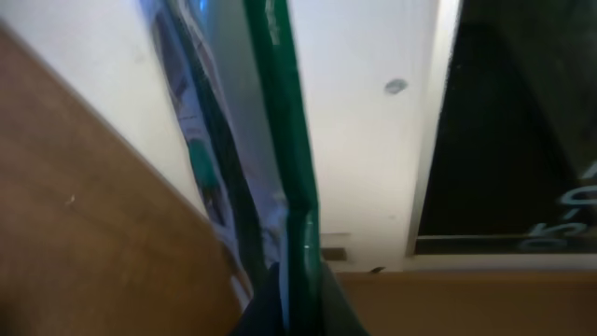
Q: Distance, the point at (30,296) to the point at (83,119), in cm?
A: Best guess: 18.5 cm.
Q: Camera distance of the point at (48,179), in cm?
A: I'd say 29.9 cm.
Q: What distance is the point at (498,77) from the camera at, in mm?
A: Estimated at 302 mm.
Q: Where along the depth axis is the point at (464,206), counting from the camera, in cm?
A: About 49.7 cm from the camera.
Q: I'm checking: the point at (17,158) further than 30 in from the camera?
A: no
